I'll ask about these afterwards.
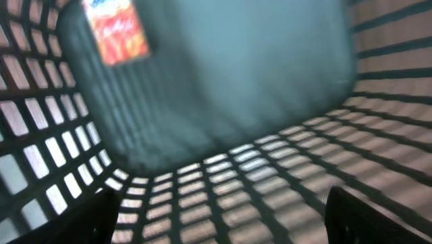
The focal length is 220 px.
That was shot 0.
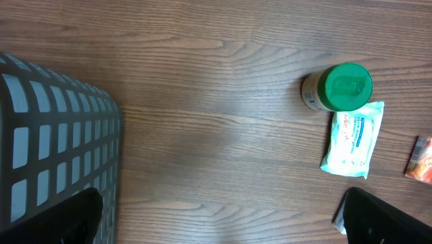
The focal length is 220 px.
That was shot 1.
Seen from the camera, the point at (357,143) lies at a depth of 357 millimeters.
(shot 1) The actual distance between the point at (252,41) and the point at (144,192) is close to 322 millimeters.
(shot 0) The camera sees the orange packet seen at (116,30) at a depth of 240 millimeters.
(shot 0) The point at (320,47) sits 308 millimeters from the camera.
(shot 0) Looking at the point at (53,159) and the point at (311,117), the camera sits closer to the point at (53,159).
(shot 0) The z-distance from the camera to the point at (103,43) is 241 millimeters.
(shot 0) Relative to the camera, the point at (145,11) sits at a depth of 265 millimeters.
